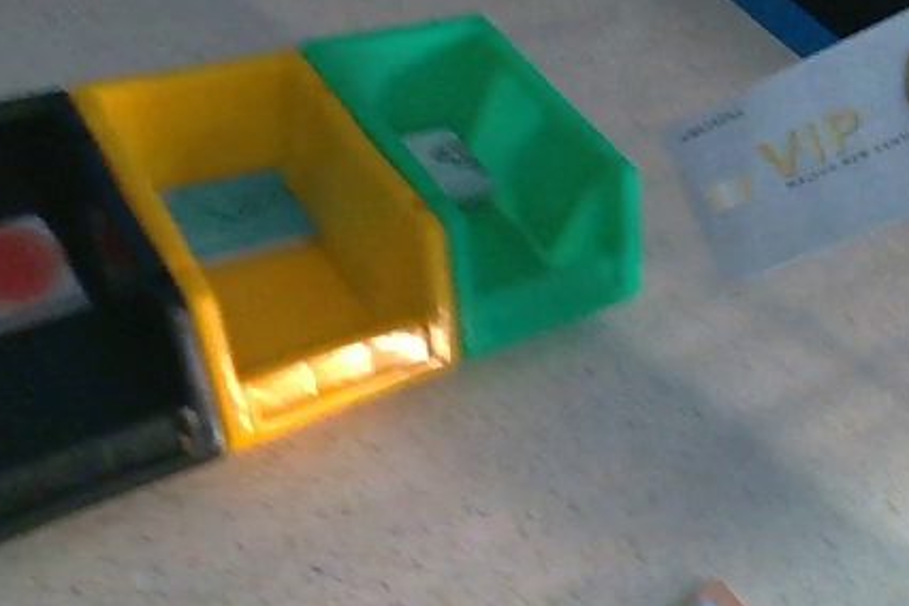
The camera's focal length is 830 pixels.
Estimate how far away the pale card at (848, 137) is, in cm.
24.4
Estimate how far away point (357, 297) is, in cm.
43.9
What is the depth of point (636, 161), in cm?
55.7
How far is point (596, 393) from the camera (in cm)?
43.6
